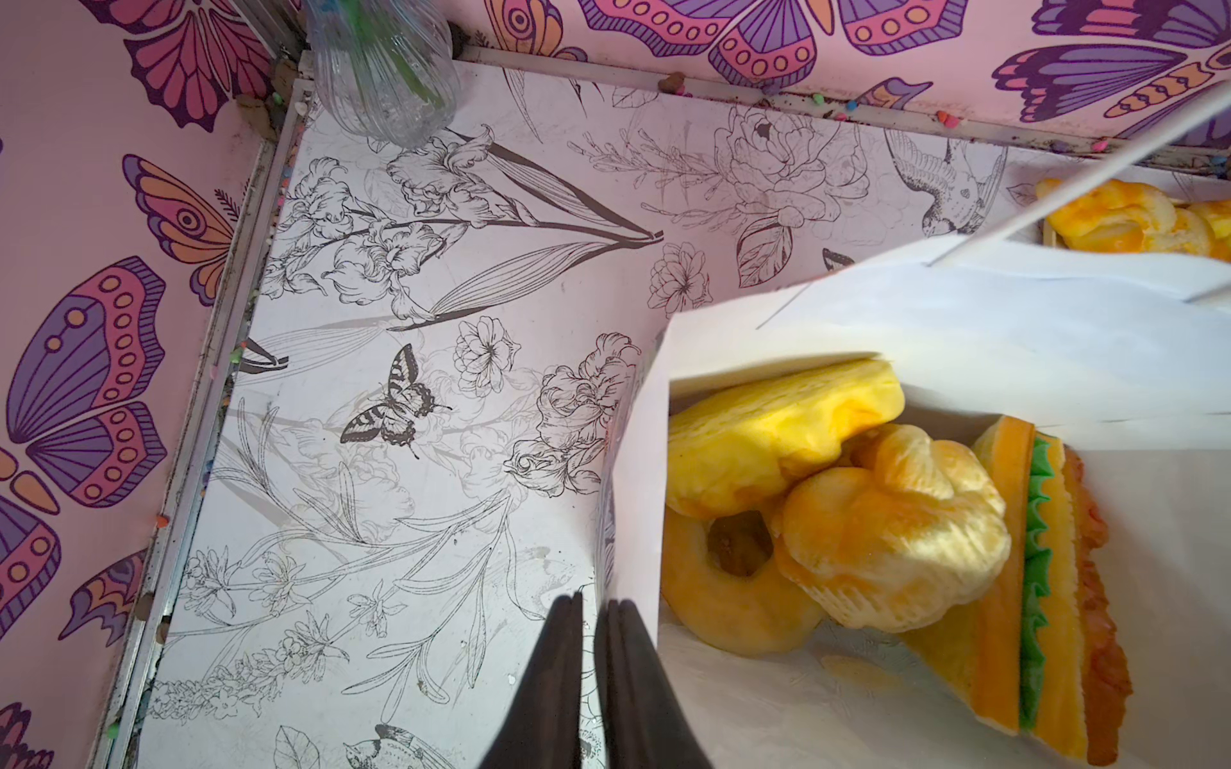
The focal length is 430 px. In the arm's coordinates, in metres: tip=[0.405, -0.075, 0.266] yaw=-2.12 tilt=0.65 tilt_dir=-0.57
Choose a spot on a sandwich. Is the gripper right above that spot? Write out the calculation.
Sandwich: at (1023, 650)
Spot straight below the gripper: (601, 621)
Gap right in the picture ≈ 0.159 m
Gap up in the picture ≈ -0.033 m
Picture right, in the arm's axes = (cos(yaw), sin(yaw)) = (cos(-2.12), sin(-2.12)) = (-0.522, -0.853)
Picture up, in the arm's axes = (-sin(yaw), cos(yaw)) = (0.853, -0.522)
Move = gap right × picture right + gap up × picture up = 0.159 × (-0.522, -0.853) + (-0.033) × (0.853, -0.522) = (-0.111, -0.118) m
New position = tip + move = (0.405, -0.075) + (-0.111, -0.118) = (0.294, -0.193) m
Distance to move = √((-0.111)² + (-0.118)²) = 0.162 m
Lined up (within 0.02 m)? 0.162 ≥ 0.02, so no
